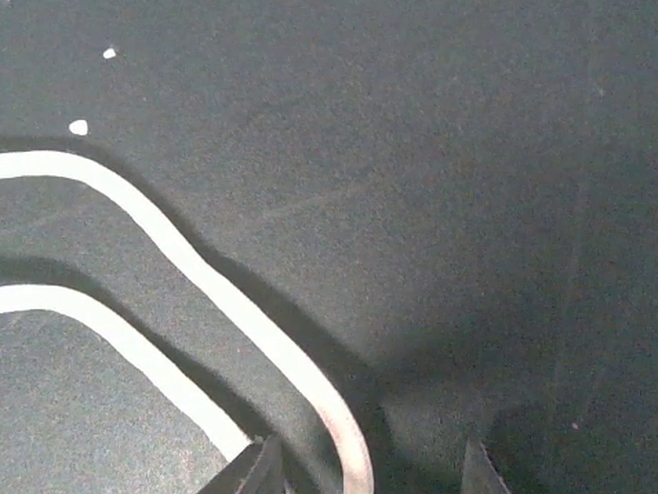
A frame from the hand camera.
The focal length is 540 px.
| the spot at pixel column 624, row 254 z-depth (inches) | 3.5 |
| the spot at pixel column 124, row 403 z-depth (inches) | 4.7 |
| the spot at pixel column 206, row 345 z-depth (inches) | 4.5 |
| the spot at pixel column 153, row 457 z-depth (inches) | 4.6 |
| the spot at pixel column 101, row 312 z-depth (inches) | 4.8 |
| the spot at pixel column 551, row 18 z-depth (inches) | 3.7 |
